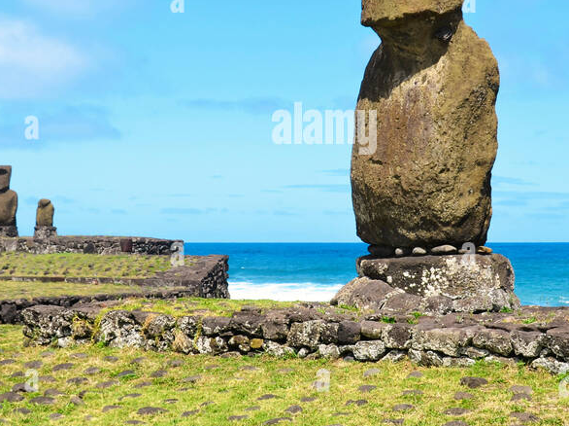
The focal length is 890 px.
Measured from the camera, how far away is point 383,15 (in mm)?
13049

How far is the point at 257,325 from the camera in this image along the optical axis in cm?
1278

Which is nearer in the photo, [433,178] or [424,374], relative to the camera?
[424,374]

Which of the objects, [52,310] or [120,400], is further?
[52,310]

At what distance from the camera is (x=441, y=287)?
13.4m

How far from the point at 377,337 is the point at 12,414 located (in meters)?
4.80

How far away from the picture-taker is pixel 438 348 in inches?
446

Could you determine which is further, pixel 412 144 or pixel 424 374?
pixel 412 144

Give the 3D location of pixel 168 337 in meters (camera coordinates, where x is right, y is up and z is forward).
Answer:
(-1.72, -1.86, 13.48)

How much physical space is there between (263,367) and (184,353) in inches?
63.3

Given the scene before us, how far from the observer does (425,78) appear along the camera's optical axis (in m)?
13.2

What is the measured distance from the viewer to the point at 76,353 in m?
13.9

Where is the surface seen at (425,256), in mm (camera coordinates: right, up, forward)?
(2162, -656, 13536)

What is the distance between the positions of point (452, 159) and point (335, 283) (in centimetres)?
6755

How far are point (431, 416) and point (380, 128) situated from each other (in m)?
5.18

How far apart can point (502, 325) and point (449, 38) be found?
4551 millimetres

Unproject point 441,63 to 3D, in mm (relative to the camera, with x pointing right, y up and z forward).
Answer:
(2359, 2241, 13188)

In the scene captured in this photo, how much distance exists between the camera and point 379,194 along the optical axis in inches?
534

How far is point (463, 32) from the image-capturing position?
523 inches

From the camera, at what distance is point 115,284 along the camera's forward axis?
90.5 feet

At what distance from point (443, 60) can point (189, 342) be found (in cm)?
563
